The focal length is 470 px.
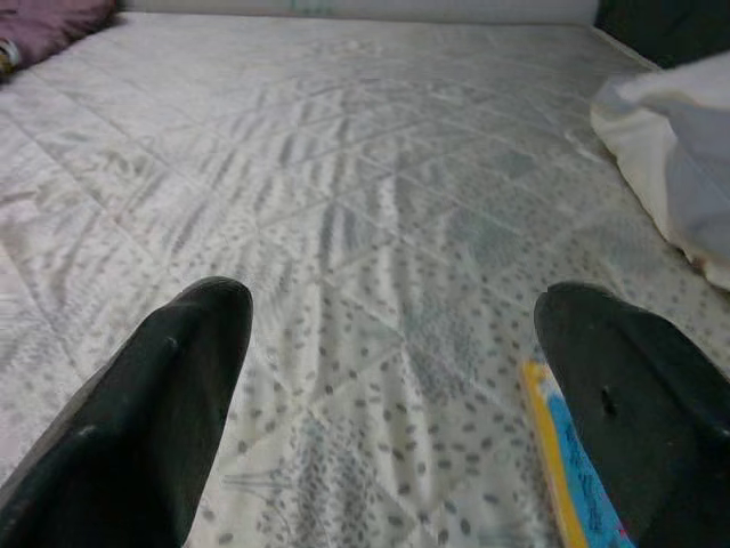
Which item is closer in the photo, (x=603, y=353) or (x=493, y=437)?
(x=603, y=353)

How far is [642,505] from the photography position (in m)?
0.068

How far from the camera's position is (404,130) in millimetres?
679

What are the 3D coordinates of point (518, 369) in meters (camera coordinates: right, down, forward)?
(0.112, 0.072, 0.346)

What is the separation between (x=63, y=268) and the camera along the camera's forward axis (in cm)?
41.8

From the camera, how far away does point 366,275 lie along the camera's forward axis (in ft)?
1.386

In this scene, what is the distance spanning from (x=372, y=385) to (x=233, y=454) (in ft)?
0.335

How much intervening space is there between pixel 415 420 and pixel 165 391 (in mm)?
266

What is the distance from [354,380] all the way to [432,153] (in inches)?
15.34

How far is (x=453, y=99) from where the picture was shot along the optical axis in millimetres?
791

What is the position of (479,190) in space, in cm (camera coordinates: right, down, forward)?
(13.2, -9.9, 55.2)

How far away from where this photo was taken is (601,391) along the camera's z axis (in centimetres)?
7.8

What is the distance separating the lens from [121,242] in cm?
45.0

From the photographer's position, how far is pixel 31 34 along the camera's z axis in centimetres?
91.8

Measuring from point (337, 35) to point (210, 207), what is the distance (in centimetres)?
78.3

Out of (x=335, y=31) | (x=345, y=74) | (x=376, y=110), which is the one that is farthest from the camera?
(x=335, y=31)

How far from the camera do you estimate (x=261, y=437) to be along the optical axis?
0.968ft

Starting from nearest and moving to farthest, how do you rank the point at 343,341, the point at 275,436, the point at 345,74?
the point at 275,436 → the point at 343,341 → the point at 345,74

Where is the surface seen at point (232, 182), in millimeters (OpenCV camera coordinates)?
(-161, -108, 548)

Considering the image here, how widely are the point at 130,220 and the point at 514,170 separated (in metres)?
0.458

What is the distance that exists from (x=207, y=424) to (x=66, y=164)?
0.625 meters

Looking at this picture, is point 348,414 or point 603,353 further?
point 348,414

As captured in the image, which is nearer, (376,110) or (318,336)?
(318,336)
